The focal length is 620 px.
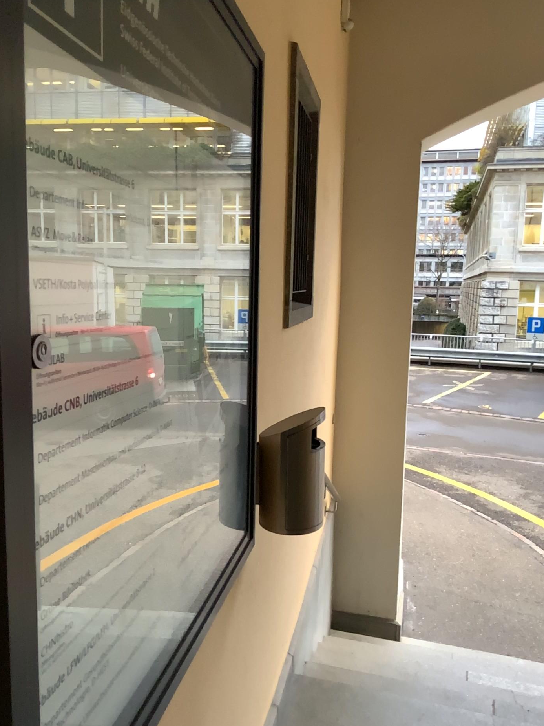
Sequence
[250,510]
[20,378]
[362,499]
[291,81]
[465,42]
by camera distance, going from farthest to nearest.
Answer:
[362,499] → [465,42] → [291,81] → [250,510] → [20,378]

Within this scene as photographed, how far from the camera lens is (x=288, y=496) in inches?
65.0

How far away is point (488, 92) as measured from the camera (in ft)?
12.0

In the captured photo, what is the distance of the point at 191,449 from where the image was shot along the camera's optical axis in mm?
1080

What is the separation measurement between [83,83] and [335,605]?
4070 mm

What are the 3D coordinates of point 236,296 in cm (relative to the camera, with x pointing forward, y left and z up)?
(132, 8, 14)

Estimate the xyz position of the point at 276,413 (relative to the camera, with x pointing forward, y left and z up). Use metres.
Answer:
(2.05, -0.02, -0.17)

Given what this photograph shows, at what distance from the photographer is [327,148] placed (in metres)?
2.88

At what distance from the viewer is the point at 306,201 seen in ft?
8.92

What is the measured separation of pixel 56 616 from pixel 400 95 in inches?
151

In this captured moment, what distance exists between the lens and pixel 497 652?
416 cm

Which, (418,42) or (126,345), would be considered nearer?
(126,345)

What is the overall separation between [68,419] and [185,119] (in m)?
0.56

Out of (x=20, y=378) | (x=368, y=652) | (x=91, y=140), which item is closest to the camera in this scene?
(x=20, y=378)

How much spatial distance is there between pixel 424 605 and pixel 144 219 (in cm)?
455

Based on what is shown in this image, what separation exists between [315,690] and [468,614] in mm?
2669

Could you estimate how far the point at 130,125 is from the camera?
783 millimetres

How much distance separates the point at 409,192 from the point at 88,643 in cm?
362

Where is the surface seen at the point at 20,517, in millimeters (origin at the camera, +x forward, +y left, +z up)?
(525, 211, -130)

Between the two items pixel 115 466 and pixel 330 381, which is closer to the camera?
pixel 115 466

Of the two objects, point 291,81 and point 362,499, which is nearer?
point 291,81

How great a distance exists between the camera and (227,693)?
5.16 feet

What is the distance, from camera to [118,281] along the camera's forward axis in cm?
77
